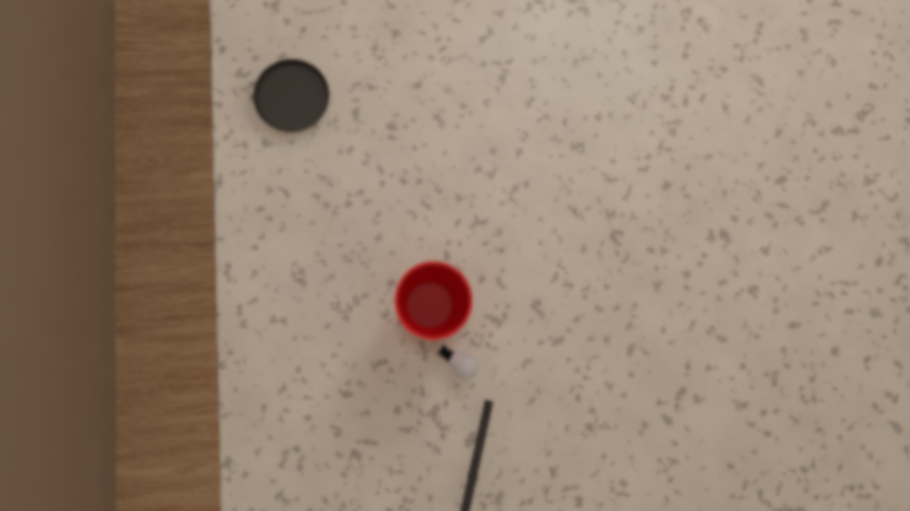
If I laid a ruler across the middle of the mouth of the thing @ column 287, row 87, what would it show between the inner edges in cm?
7.8 centimetres
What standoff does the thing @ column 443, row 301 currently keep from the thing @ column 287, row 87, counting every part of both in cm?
19.6 centimetres
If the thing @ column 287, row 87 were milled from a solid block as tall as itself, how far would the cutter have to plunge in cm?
1.0 centimetres
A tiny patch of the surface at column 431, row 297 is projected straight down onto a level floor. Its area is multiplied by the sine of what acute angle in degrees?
90 deg
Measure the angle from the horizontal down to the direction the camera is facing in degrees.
83 deg
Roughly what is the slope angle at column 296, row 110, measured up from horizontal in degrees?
0 deg
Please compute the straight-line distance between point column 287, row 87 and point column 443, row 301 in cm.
28.1 centimetres
